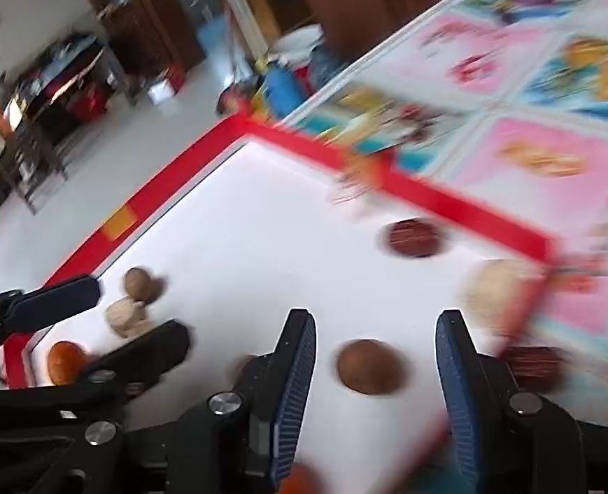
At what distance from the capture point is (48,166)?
3.182 m

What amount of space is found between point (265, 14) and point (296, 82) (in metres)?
0.559

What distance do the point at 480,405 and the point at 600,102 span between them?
25.8 cm

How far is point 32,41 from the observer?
11.739ft

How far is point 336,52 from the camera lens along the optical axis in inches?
65.81

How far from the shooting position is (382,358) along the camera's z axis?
168 mm

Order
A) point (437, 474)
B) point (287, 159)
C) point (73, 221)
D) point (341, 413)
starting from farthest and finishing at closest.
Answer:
point (73, 221)
point (287, 159)
point (341, 413)
point (437, 474)

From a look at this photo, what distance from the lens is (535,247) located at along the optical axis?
0.538 ft

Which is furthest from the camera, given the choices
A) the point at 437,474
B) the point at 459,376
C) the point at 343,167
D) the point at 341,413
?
the point at 343,167

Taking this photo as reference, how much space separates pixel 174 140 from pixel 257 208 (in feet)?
7.666

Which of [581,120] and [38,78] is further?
[38,78]

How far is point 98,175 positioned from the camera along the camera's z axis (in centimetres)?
259.7

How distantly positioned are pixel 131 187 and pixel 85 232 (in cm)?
35.9

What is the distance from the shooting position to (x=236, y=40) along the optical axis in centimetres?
212.8

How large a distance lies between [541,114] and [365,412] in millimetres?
220

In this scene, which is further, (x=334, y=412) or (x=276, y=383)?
(x=334, y=412)

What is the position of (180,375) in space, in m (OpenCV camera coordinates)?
(-0.067, 0.068, 0.217)

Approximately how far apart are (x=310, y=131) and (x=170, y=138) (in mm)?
2352

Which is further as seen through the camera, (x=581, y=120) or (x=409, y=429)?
(x=581, y=120)

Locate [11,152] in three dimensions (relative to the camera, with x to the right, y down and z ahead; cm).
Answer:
(-225.7, -63.2, 266.8)

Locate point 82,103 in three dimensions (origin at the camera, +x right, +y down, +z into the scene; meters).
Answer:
(-2.148, -1.270, 3.535)

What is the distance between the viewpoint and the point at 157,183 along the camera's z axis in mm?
309

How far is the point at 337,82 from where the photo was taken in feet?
1.174
